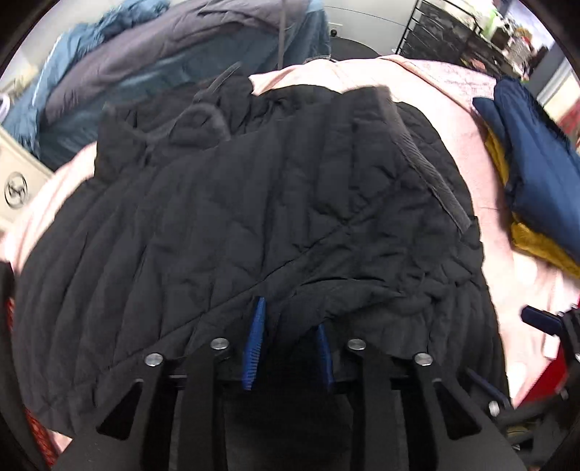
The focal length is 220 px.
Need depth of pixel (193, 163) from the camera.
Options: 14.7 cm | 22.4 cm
14.7 cm

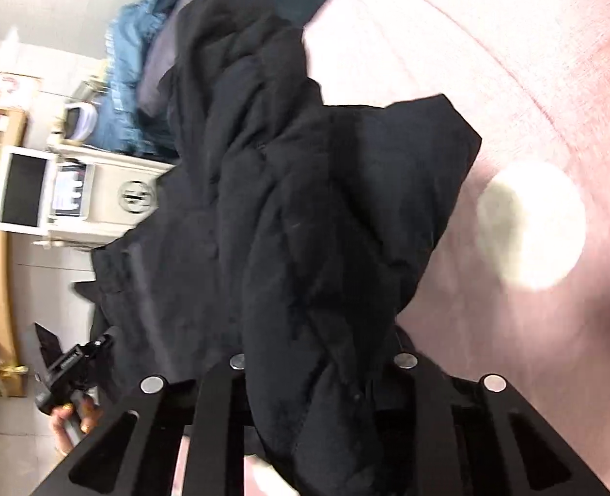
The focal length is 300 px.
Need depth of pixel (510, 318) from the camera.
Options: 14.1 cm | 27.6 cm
14.1 cm

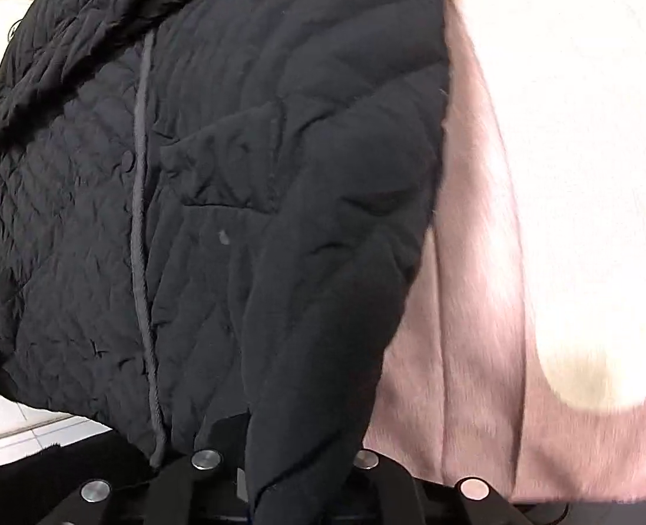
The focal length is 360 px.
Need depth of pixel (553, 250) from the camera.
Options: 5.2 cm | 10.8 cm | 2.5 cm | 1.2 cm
10.8 cm

